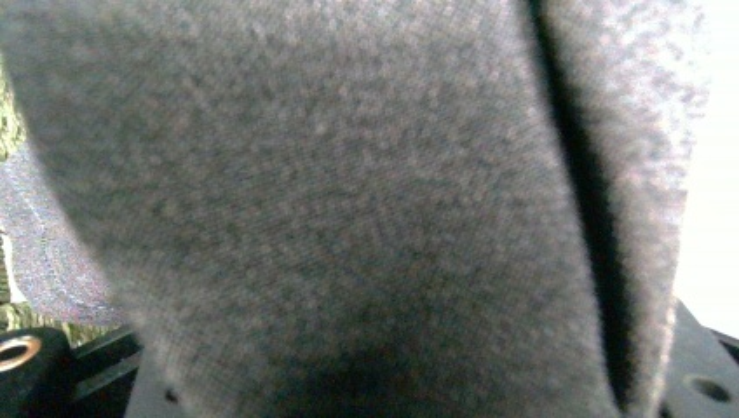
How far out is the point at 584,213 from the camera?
53mm

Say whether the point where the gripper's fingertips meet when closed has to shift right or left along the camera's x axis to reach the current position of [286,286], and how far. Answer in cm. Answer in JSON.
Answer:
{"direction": "left", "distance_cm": 2.1}

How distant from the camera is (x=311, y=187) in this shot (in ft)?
0.17

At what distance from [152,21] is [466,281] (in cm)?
5.4

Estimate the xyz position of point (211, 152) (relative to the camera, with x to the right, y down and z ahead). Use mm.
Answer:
(-21, -8, 51)

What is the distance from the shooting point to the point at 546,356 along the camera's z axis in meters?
0.05

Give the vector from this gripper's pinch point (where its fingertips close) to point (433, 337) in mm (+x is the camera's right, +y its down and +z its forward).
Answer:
(0, 11, -59)

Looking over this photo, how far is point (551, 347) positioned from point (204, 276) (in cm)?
5.0

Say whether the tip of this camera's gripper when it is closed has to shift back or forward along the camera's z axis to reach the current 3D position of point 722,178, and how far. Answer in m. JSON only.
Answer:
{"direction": "forward", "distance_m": 0.243}

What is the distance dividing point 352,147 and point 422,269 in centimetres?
1.9

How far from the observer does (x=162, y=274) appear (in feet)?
0.18

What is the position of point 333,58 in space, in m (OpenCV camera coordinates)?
(-0.005, -0.020, 0.049)

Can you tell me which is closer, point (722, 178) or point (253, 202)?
point (253, 202)

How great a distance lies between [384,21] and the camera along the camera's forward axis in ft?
0.16

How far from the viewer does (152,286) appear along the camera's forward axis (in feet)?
0.18

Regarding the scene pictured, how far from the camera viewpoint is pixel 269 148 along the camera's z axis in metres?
0.05

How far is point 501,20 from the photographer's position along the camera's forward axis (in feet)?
0.16

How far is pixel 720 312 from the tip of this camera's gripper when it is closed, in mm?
384

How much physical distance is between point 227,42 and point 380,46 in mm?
20

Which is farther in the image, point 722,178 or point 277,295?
point 722,178

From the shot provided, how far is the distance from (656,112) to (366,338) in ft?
0.16

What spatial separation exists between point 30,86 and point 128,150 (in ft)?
0.05

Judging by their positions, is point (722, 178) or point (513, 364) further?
point (722, 178)

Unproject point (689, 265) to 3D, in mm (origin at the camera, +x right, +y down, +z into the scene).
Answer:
(288, 51, 338)

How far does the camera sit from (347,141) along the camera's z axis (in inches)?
2.00
